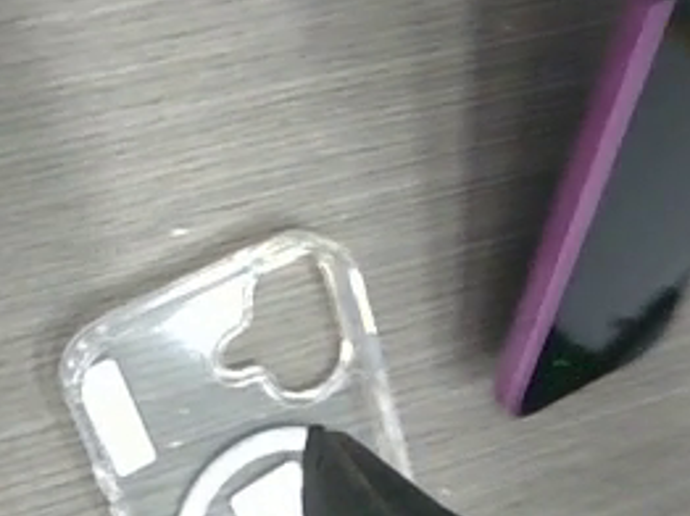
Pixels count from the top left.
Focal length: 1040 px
i need the depth for the spot at (541, 498)
In cm, please. A rough figure will do. Answer in JSON.
Answer: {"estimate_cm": 32}
i need the depth for the spot at (59, 293)
In cm, please. A rough figure will do. Answer in JSON.
Answer: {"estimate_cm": 22}
i need the depth for the spot at (467, 356)
In cm, please. A rough figure will do. Answer in JSON.
Answer: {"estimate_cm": 29}
i need the depth for the spot at (667, 164)
In cm, please. A rough figure will do. Answer in JSON.
Answer: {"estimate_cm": 24}
